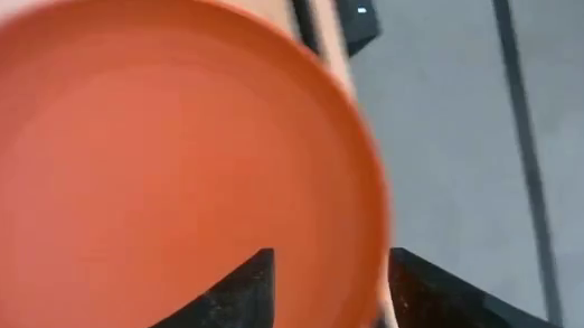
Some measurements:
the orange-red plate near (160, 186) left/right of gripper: Left.
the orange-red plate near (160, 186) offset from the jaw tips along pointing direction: 9 cm.
